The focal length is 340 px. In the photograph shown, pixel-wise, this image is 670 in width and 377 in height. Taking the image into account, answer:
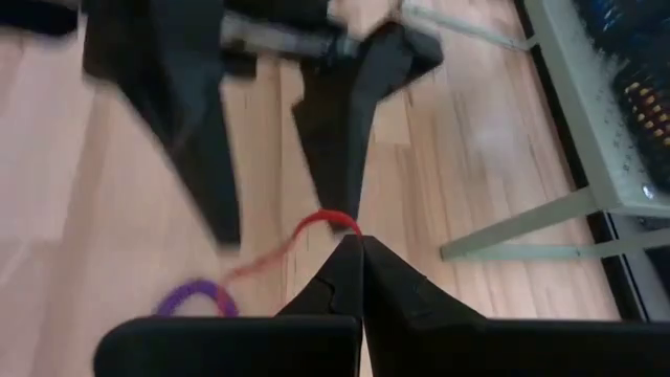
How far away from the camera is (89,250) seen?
209 millimetres

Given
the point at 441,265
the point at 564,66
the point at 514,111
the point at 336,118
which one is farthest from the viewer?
the point at 514,111

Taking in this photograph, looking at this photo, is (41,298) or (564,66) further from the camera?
(564,66)

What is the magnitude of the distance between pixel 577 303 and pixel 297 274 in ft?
1.02

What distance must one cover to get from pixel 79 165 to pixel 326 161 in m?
0.18

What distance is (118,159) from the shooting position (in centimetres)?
23.4

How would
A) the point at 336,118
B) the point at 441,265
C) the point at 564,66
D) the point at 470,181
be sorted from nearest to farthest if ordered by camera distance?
the point at 336,118
the point at 564,66
the point at 441,265
the point at 470,181

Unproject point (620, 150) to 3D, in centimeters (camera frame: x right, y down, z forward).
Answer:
(17.3, -2.5, 20.1)

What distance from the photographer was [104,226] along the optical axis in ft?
0.71

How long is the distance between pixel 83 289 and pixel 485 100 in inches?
17.41

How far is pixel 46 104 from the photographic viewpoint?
0.750 ft

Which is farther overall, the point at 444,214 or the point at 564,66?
the point at 444,214

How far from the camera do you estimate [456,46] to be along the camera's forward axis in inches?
17.31

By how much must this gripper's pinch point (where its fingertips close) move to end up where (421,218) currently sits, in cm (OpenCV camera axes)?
(7.3, 0.7, 20.9)

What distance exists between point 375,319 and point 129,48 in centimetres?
10.7

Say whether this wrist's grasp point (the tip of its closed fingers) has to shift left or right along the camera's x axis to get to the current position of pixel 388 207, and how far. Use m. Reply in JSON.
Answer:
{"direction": "right", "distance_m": 0.041}

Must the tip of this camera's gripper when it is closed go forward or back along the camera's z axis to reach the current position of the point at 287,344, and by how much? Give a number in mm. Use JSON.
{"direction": "back", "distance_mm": 75}

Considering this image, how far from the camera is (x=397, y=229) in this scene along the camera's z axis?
0.995 ft

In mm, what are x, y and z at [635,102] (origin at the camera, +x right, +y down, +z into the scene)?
(191, -56, 211)

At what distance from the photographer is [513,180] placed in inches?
15.31

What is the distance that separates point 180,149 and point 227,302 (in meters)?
0.15

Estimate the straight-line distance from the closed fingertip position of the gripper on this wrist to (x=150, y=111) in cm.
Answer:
8.5

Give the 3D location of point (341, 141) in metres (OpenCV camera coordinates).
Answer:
(0.004, -0.020, 0.136)

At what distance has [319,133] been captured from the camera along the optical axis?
0.15 meters

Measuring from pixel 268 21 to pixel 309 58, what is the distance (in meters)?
0.03

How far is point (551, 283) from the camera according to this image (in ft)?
1.16
